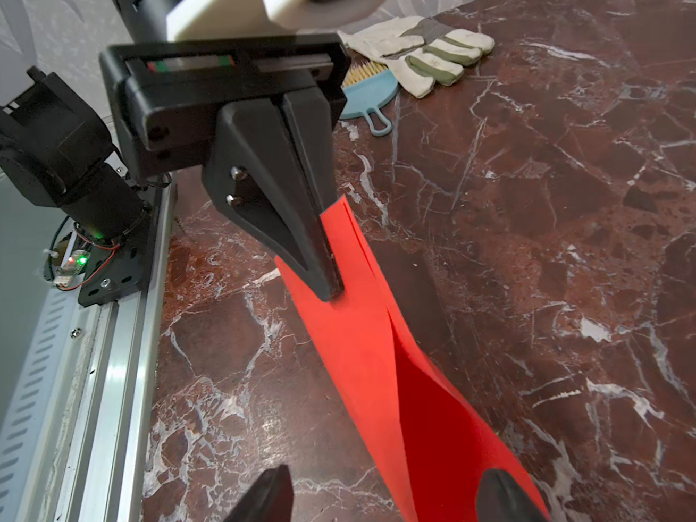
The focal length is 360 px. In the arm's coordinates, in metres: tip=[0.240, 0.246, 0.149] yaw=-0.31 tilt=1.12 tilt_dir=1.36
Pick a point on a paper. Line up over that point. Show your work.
Paper: pixel (410, 445)
Where the gripper would land: (410, 510)
Gap right in the picture ≈ 0.002 m
Gap up in the picture ≈ 0.019 m
Picture right, in the arm's axes = (cos(yaw), sin(yaw)) = (cos(-0.31), sin(-0.31)) = (0.952, -0.305)
Picture up, in the arm's axes = (-sin(yaw), cos(yaw)) = (0.305, 0.952)
Move = gap right × picture right + gap up × picture up = 0.002 × (0.952, -0.305) + 0.019 × (0.305, 0.952) = (0.008, 0.017) m
New position = tip + move = (0.240, 0.246) + (0.008, 0.017) = (0.248, 0.263) m
Distance to move = √(0.008² + 0.017²) = 0.019 m
Already lined up (within 0.02 m)? 0.019 < 0.02, so yes
